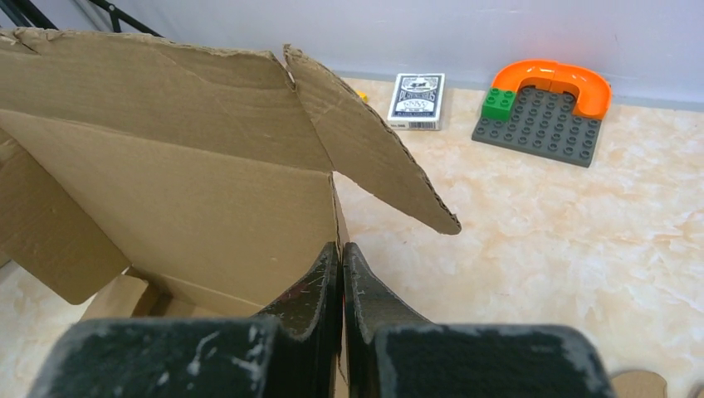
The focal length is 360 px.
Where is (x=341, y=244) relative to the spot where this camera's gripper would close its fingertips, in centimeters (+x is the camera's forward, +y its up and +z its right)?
(0.6, 0.2, -0.1)

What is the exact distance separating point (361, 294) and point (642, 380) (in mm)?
304

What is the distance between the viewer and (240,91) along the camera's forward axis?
12.1 centimetres

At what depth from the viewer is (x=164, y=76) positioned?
129mm

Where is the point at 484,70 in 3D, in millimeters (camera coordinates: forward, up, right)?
(492, 180, 182)

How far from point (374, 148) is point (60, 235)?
27.8cm

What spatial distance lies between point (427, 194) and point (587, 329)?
0.271 m

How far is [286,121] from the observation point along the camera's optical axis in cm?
12.4

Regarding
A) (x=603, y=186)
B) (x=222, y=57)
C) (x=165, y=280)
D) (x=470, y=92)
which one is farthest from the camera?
(x=470, y=92)

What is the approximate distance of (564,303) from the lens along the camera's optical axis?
31.6 centimetres

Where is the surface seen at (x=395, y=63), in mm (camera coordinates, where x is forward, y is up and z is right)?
(538, 207, 65)

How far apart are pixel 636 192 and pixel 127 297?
0.506m

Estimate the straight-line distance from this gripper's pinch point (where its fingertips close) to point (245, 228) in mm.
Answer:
76

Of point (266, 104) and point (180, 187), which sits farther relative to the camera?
point (180, 187)

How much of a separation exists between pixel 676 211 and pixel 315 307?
1.351 feet

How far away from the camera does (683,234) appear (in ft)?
1.075

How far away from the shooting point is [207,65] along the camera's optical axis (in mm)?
118

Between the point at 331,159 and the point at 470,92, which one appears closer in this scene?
the point at 331,159

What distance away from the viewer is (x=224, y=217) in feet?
0.654

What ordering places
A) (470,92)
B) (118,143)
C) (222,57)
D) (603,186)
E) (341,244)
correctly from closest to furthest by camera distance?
(222,57)
(341,244)
(118,143)
(603,186)
(470,92)

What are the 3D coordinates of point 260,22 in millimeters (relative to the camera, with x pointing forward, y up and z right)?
(568, 285, -146)

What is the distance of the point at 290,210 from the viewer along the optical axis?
16.7 centimetres

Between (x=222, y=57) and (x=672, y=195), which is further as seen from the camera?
(x=672, y=195)

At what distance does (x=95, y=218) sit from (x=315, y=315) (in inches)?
11.17

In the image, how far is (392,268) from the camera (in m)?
0.365

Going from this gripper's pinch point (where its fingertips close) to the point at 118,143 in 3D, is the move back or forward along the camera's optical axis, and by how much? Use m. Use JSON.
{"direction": "forward", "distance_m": 0.031}

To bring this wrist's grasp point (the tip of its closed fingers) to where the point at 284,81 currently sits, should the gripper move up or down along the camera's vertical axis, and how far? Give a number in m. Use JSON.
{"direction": "up", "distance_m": 0.058}
